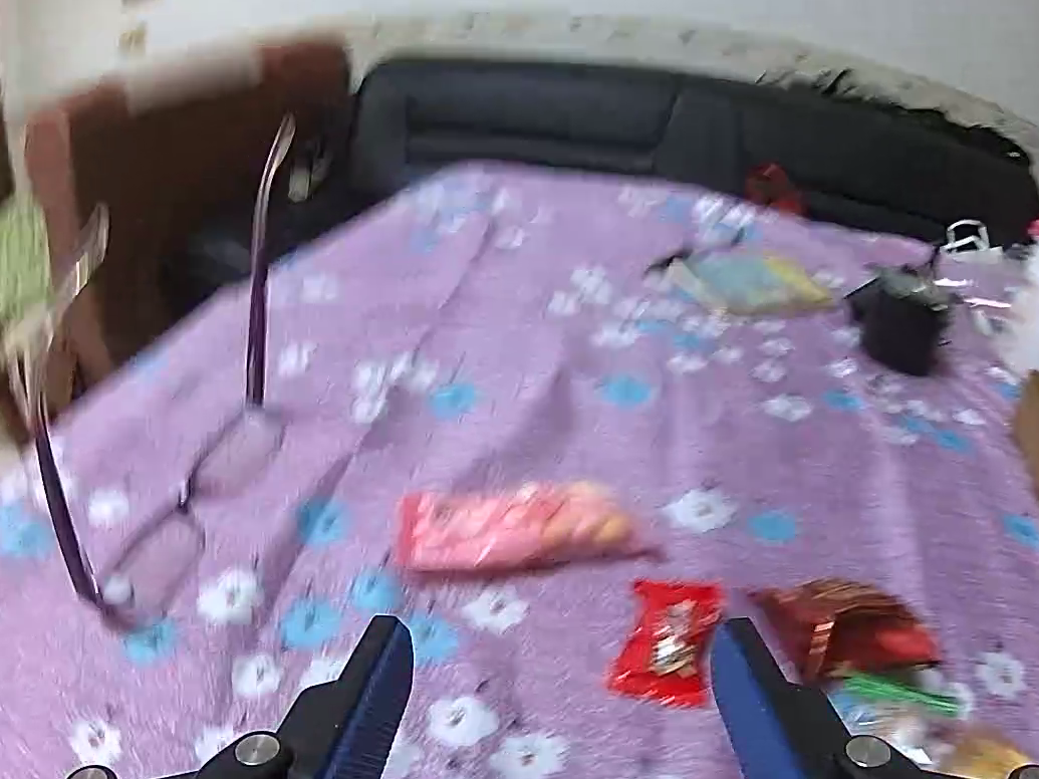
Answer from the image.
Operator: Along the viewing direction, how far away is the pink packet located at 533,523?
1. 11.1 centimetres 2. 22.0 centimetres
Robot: 2. 22.0 centimetres
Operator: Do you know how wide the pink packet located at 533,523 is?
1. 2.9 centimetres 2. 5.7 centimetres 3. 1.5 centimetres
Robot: 1. 2.9 centimetres
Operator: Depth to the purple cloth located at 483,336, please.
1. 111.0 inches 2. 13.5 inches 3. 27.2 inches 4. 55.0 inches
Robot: 2. 13.5 inches
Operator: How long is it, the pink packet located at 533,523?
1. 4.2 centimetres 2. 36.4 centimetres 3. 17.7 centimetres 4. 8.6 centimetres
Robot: 4. 8.6 centimetres
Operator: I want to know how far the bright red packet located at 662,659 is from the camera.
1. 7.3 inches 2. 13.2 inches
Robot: 1. 7.3 inches
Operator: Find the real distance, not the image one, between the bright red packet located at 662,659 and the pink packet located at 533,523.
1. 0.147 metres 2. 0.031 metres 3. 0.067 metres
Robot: 3. 0.067 metres
